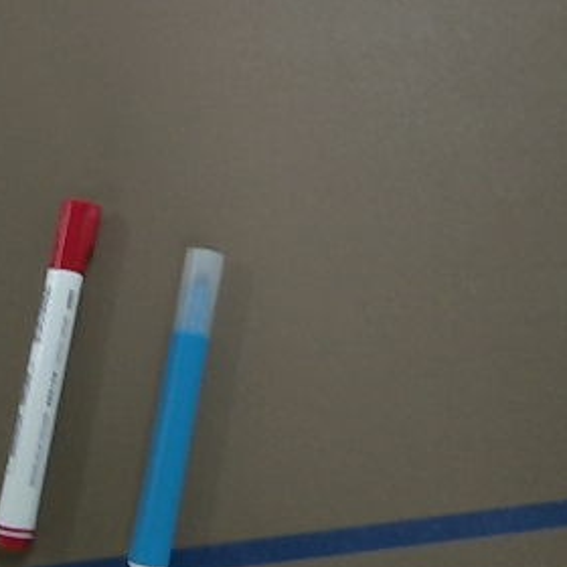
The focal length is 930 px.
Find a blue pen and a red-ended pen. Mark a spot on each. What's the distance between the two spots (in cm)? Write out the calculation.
Blue pen: pixel (201, 272), depth ≈ 39.4 cm
Red-ended pen: pixel (79, 215), depth ≈ 40.1 cm
Offset across the image ≈ 5.7 cm
Depth offset = 40.1 - 39.4 = 0.7 cm
Total distance = sqrt(offset across the image^2 + depth offset^2) = sqrt(5.7^2 + 0.7^2) = 5.7 cm
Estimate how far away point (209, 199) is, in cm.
40.5
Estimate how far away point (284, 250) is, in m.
0.396
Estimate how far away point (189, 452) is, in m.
0.378
